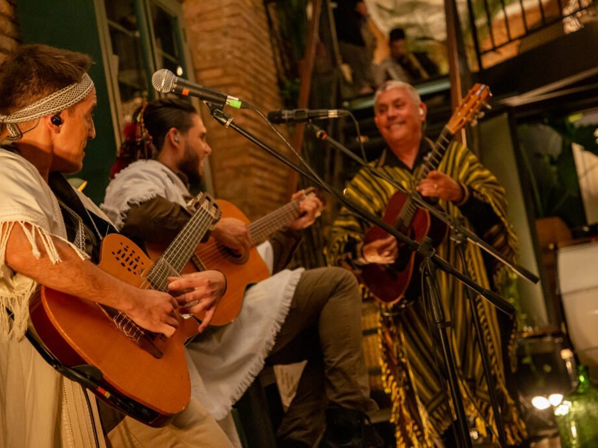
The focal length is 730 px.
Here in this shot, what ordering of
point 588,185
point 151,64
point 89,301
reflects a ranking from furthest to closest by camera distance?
point 588,185, point 151,64, point 89,301

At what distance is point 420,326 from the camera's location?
345 centimetres

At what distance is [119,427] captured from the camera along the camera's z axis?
6.71 feet

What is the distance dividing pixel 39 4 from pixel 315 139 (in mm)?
2659

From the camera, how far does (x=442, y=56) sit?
9.36 meters

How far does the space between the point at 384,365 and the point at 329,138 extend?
1.46m

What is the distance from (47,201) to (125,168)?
47.5 inches

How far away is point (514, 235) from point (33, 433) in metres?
2.44

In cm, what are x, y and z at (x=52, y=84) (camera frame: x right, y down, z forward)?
(-67, -38, 199)

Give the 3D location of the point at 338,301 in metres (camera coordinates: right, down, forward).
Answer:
(0.16, 0.31, 2.92)

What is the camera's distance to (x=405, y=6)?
9.78 m

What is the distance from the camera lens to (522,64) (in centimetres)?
608

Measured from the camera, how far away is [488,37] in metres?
9.13

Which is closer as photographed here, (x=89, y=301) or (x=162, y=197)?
(x=89, y=301)

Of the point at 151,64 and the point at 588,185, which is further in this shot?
the point at 588,185

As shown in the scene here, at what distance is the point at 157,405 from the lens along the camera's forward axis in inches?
72.3

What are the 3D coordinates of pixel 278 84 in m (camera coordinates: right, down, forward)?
(-0.18, -1.26, 6.56)

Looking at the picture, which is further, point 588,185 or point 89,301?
point 588,185

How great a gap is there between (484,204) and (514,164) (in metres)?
2.55

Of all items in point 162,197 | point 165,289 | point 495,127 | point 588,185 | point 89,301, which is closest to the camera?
point 89,301

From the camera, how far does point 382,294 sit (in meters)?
3.34

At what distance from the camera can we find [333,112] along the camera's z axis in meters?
2.42

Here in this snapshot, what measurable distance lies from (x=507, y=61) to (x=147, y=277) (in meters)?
4.93
